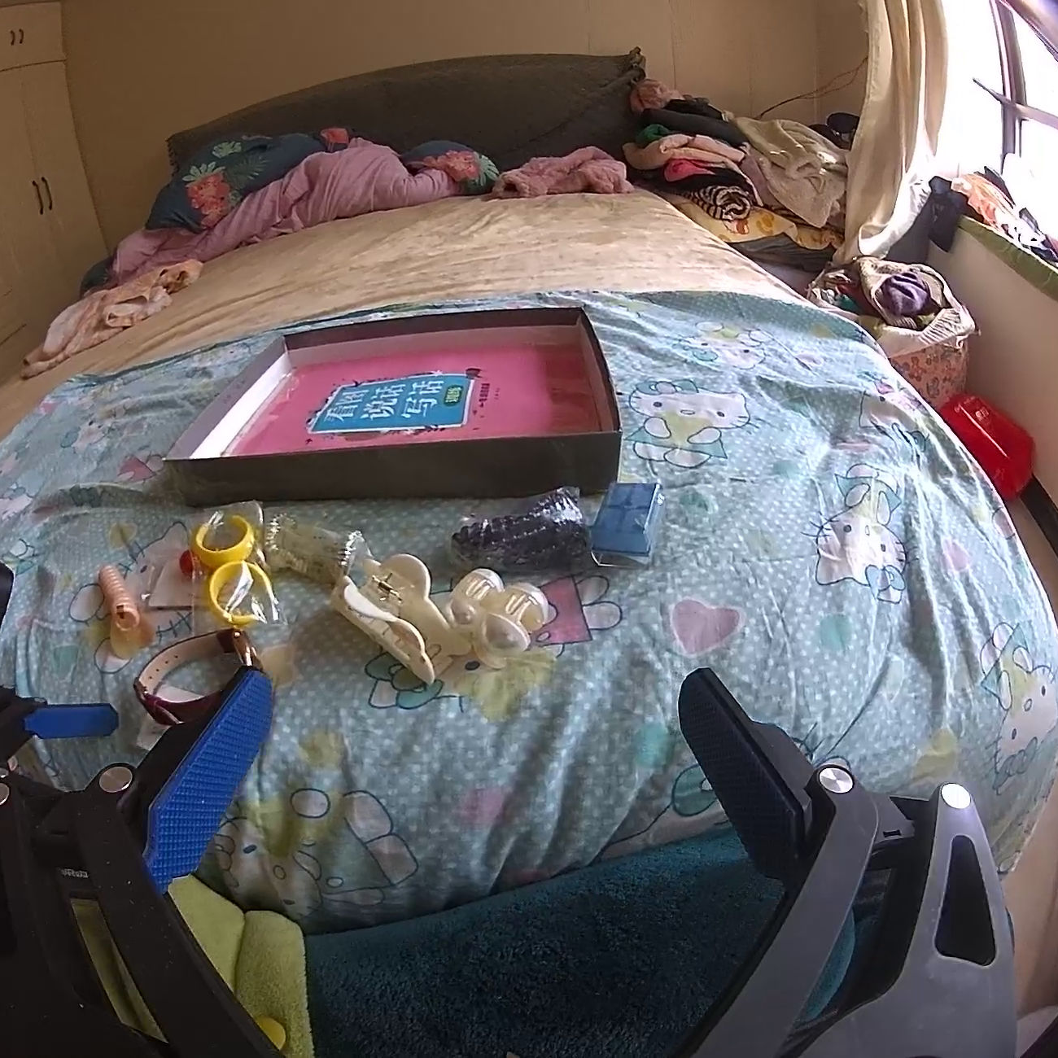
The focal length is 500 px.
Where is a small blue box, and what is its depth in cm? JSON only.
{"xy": [623, 534], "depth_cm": 24.4}
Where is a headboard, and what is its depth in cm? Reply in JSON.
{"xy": [514, 108], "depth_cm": 145.4}
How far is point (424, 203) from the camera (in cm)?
132.5
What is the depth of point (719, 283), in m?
0.59
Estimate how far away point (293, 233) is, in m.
1.29
